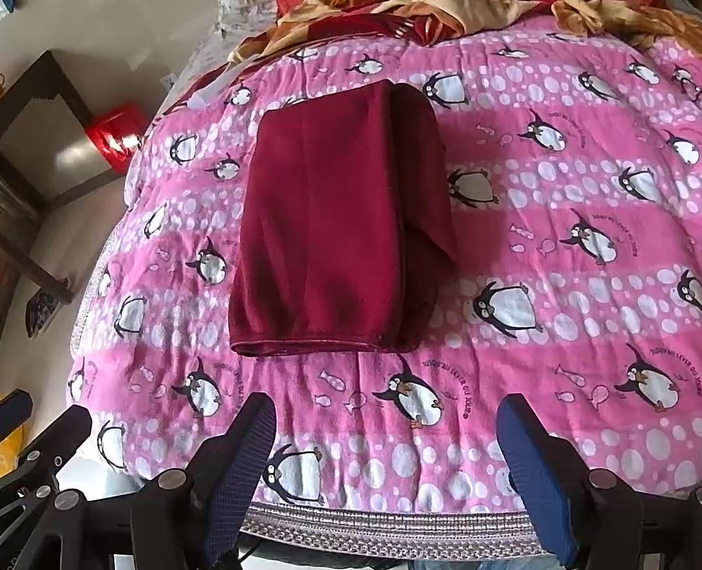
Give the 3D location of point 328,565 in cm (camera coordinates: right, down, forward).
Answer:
(-4.5, 44.7, 51.0)

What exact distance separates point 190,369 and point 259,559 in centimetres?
62.8

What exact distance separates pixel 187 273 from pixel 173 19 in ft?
4.367

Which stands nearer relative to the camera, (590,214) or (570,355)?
(570,355)

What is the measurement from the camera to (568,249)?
30.4cm

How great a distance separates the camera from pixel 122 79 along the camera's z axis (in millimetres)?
1309

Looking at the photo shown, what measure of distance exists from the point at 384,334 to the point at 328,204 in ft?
0.423

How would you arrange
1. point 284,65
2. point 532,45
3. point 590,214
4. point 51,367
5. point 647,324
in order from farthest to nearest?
point 51,367 > point 284,65 > point 532,45 > point 590,214 > point 647,324

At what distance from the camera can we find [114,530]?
0.206 ft

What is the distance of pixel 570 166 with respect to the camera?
0.341 metres

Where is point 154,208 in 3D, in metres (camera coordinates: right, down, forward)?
(-0.266, -0.104, 0.475)

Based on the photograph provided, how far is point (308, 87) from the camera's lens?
0.466 meters

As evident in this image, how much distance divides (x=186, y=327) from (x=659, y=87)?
2.081 feet

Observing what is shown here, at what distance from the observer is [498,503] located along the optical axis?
0.224 meters

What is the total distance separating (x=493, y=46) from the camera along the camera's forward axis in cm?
42.1

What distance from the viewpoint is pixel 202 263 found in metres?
0.398

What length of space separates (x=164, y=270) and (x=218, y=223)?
8.0 centimetres

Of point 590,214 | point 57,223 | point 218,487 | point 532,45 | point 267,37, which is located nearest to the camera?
point 218,487

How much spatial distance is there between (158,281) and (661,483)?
490 millimetres

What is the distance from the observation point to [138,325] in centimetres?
36.6

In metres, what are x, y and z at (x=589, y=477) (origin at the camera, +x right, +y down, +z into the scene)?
(0.053, 0.043, 0.068)

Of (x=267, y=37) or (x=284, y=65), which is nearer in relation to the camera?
(x=284, y=65)

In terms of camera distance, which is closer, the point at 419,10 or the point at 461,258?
the point at 461,258
